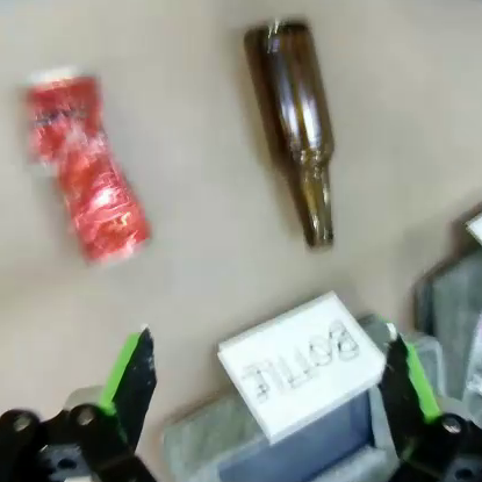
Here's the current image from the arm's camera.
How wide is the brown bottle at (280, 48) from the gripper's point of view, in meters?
Something like 0.051 m.
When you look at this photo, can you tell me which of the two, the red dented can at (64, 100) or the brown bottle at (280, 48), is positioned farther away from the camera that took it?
My answer is the brown bottle.
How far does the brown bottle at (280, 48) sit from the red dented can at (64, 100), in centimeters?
Just about 15.8 cm.
